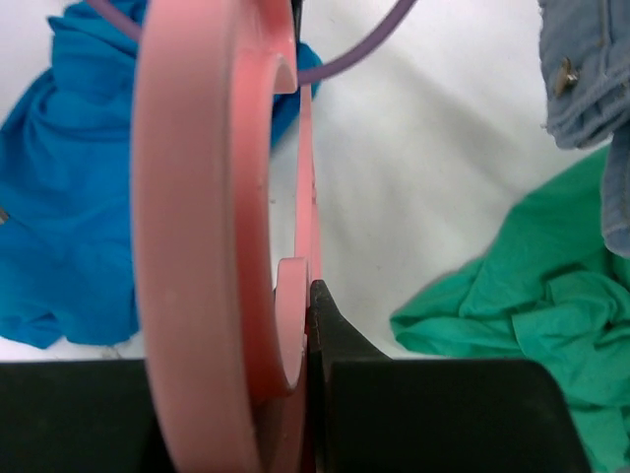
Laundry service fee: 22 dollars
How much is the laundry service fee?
The laundry service fee is 22 dollars.

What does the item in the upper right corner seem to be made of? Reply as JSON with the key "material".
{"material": "denim"}

How do the denim garment at (581,69) and the spot at pixel (3,218) compare, which is closer to the camera?
The denim garment at (581,69)

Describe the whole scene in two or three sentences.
A wrist or gripper camera looks down at a white surface with pieces of crumpled fabric lying on it. There is blue cloth on the left, green cloth on the lower right and part of a denim item at the upper right. A large pink gripper part and dark hardware fill much of the foreground.

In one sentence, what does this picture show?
It shows a close-up of a pink and black gripper above a white surface scattered with crumpled cloth items.

